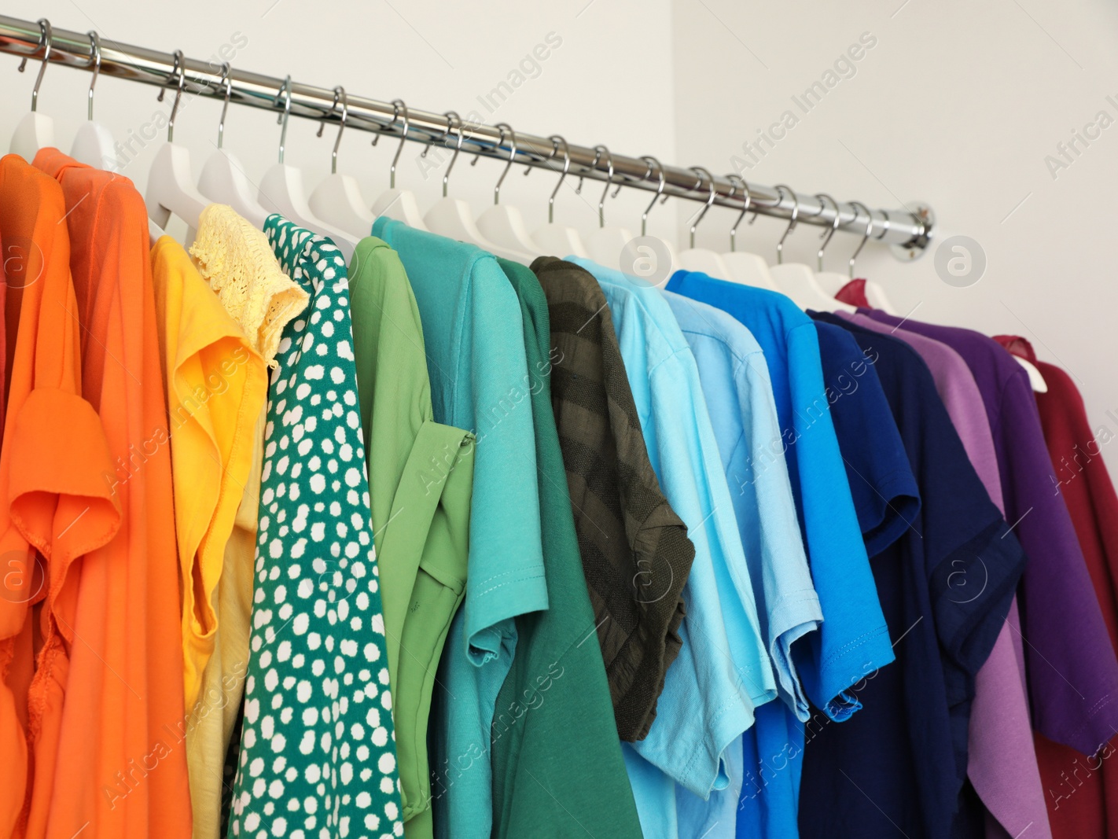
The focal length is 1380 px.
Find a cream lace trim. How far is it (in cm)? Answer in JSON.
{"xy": [247, 278], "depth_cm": 77.1}
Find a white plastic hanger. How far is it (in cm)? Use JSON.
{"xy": [174, 172], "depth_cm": 88.3}
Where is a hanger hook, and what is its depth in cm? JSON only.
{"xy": [44, 60], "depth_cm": 86.3}
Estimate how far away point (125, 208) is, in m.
0.744
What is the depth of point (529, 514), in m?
0.747
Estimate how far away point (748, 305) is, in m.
0.917
